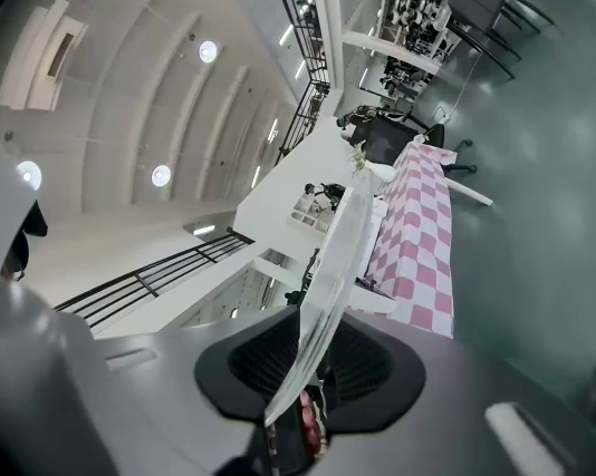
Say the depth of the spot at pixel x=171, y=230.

Approximately 404.3 centimeters.

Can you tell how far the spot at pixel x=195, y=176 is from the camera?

Approximately 517.6 centimeters.

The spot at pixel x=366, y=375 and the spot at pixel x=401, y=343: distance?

Approximately 2.4 centimeters.

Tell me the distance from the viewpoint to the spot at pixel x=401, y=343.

Approximately 6.0 centimeters.

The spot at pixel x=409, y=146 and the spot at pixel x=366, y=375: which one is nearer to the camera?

The spot at pixel x=366, y=375.

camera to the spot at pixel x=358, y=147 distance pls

Approximately 93.7 centimeters.

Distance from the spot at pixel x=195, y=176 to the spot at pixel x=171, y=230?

Approximately 217.6 centimeters.

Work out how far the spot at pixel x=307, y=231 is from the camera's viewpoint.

Approximately 385.4 centimeters.

